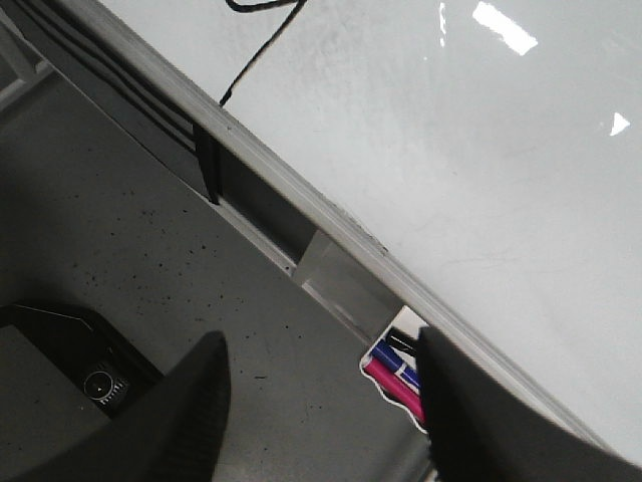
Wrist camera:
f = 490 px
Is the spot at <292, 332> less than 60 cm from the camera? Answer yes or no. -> No
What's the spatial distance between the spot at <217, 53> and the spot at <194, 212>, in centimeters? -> 88.5 cm
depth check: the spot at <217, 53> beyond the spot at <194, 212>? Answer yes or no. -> No
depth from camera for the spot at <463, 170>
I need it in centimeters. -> 27.9 cm
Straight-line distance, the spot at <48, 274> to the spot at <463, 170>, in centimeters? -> 106.6 cm
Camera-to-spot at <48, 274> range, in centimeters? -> 108.5 cm
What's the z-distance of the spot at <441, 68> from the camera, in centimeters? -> 26.3 cm
